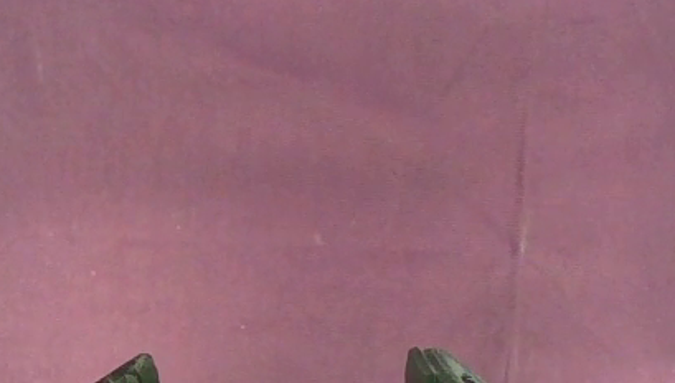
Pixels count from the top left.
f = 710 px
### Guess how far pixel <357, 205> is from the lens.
The depth is 24.7cm.

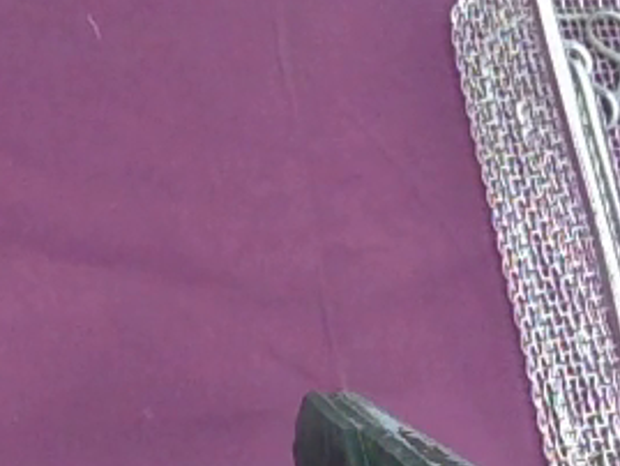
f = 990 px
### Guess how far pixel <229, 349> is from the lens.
The depth is 37.0cm.

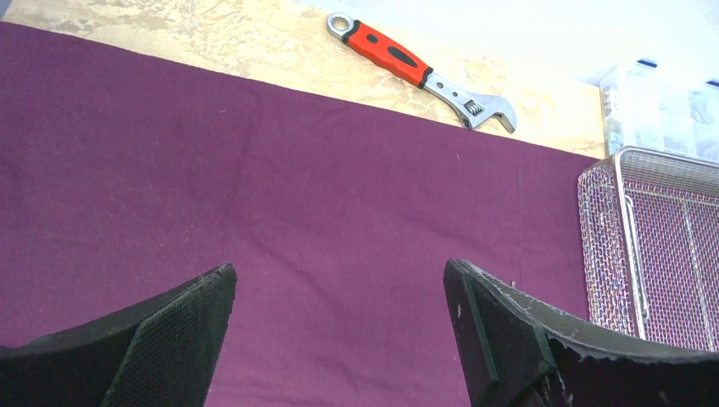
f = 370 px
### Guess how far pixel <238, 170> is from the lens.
The depth is 35.2cm.

